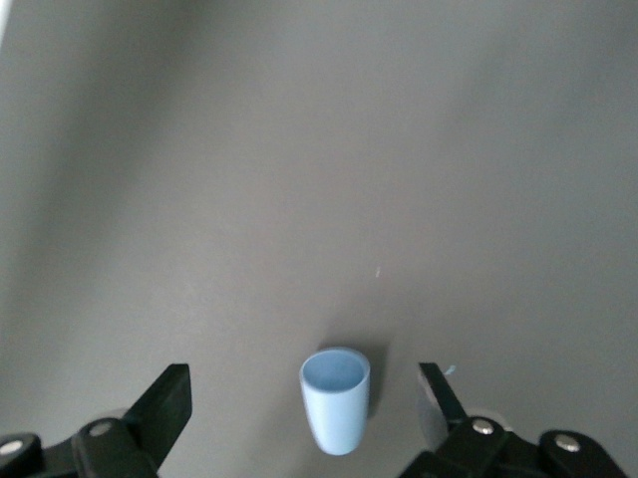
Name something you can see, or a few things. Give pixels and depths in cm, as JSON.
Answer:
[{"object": "cup", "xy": [336, 400], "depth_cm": 41.6}]

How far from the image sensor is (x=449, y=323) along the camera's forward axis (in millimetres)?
457

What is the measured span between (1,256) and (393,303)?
50.2 centimetres

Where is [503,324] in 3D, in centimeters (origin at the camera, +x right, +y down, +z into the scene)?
(21.4, 9.8, 45.0)

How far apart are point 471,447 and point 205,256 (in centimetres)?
41.1

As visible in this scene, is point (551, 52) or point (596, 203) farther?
point (596, 203)

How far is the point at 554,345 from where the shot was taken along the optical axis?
0.451 metres

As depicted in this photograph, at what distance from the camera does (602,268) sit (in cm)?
42.2

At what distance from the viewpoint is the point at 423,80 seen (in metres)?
0.391

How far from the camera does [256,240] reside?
1.489ft

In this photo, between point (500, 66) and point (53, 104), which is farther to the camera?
point (53, 104)

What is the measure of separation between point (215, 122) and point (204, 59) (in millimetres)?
66

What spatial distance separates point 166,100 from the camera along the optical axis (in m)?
0.422

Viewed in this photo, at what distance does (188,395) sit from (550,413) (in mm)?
492

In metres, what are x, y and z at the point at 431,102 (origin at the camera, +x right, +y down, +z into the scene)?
(0.113, -0.143, 0.396)

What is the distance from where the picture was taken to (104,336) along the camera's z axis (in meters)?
0.510

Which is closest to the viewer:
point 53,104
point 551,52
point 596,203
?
point 551,52

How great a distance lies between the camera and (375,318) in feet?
1.524
